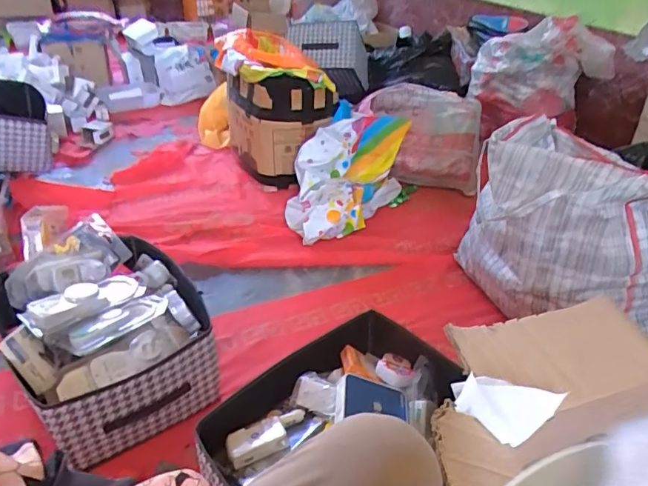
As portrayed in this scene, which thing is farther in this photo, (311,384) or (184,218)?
(184,218)

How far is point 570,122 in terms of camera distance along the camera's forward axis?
2059mm

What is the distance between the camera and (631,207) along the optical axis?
928 millimetres

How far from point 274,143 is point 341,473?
4.893 ft

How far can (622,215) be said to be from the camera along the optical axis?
92.2 cm

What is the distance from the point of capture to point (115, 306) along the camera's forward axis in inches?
38.71

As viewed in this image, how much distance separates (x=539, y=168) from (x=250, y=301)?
796 mm

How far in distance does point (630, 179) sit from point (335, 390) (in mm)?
657

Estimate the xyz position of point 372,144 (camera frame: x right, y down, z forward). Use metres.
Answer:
(0.175, -0.352, 1.762)

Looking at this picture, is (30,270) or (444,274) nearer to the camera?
(30,270)

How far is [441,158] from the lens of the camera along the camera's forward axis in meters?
1.762

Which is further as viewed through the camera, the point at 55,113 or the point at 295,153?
the point at 55,113

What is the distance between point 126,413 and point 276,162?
116.5cm

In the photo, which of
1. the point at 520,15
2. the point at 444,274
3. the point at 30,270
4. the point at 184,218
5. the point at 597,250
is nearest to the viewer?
the point at 597,250

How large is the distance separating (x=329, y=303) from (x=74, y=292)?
588mm

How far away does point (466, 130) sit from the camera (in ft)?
5.932

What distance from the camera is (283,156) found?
5.974ft

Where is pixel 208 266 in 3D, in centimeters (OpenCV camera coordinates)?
(-32.9, 6.7, 144.1)

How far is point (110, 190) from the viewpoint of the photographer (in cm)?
189.1

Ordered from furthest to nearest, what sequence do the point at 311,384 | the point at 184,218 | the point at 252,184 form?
the point at 252,184
the point at 184,218
the point at 311,384

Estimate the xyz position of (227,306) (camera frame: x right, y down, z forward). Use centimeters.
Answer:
(-25.6, 16.9, 134.3)

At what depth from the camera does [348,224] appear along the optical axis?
59.41 inches

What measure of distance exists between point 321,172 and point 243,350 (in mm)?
780
